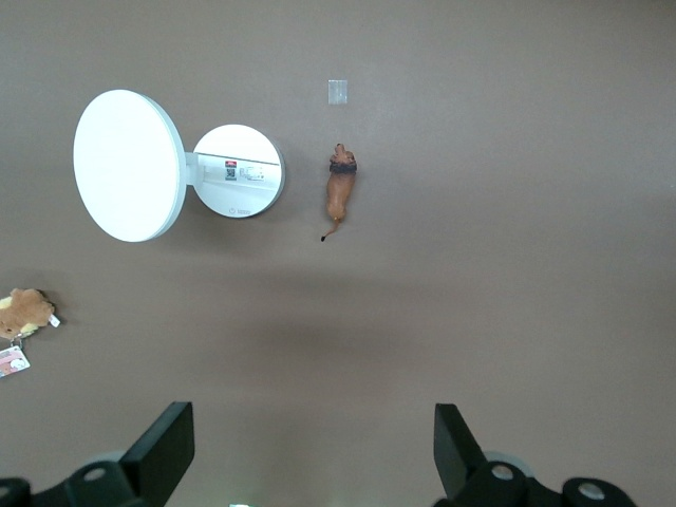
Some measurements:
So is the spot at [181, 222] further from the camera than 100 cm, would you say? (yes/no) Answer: No.
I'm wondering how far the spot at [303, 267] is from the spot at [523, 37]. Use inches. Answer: 16.3 in.
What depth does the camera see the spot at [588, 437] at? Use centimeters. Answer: 62.2 cm.
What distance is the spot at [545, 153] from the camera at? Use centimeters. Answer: 54.5 cm.
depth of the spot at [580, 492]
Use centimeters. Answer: 9.6 cm.
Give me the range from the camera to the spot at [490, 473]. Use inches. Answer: 4.1 in.
